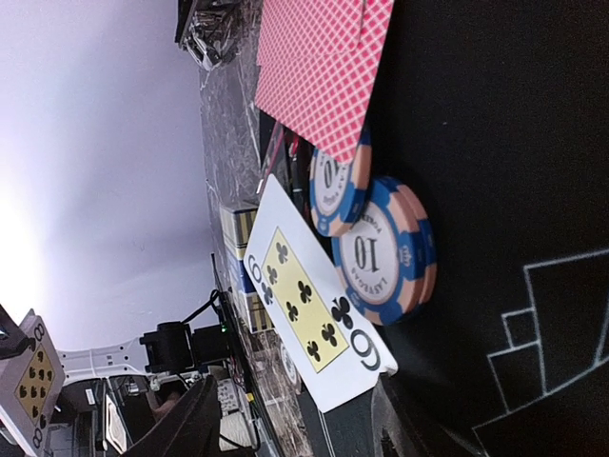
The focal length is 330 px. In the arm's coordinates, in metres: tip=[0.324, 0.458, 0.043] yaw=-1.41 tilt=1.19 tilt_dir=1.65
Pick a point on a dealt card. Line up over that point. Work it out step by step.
Dealt card: pixel (339, 354)
Going straight down, the gripper lands at: (366, 371)
Error right in the image ≈ -0.015 m
Error up in the image ≈ -0.004 m
Image right, in the arm's axes = (cos(yaw), sin(yaw)) = (cos(-1.41), sin(-1.41)) = (0.160, -0.987)
Image up, in the arm's axes = (-sin(yaw), cos(yaw)) = (0.987, 0.160)
Move = error right · image right + error up · image up = -0.015 · (0.160, -0.987) + (-0.004) · (0.987, 0.160) = (-0.006, 0.014) m
Goal = tip + move = (0.324, 0.458) + (-0.006, 0.014) = (0.318, 0.472) m
Length of the move = √((-0.006)² + 0.014²) = 0.015 m
Lined up before the move (within 0.02 m)? 0.015 < 0.02, so yes
